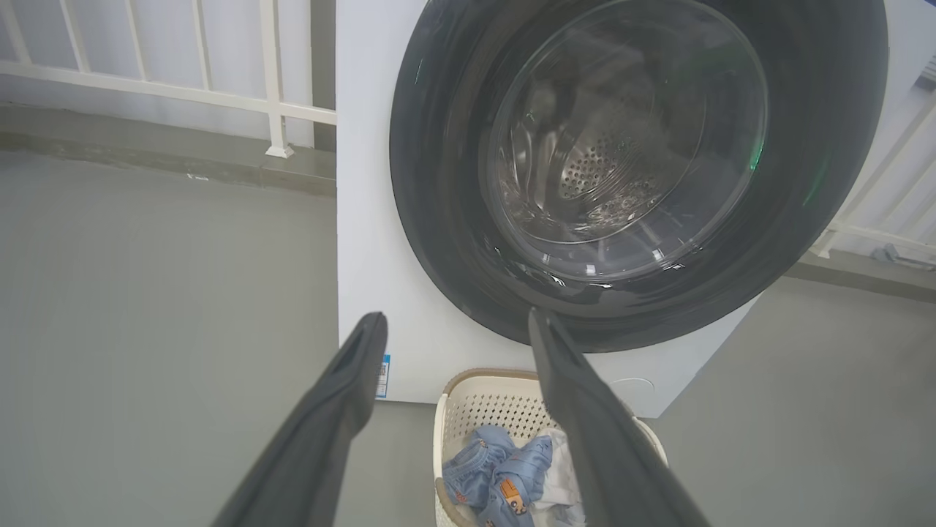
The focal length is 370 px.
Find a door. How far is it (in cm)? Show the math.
Pixel: (438, 219)
Endpoints: (390, 176), (855, 176)
Apparent span = 855 − 390 = 465 px
Actual span ≈ 46.8 cm
Depth = focal length × actual span / apparent span = 370 × 46.8 / 465 = 37.2 cm
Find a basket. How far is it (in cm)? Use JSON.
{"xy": [468, 409], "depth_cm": 56.3}
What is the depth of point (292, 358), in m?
0.639
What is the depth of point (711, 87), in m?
0.381
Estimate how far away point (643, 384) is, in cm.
61.8
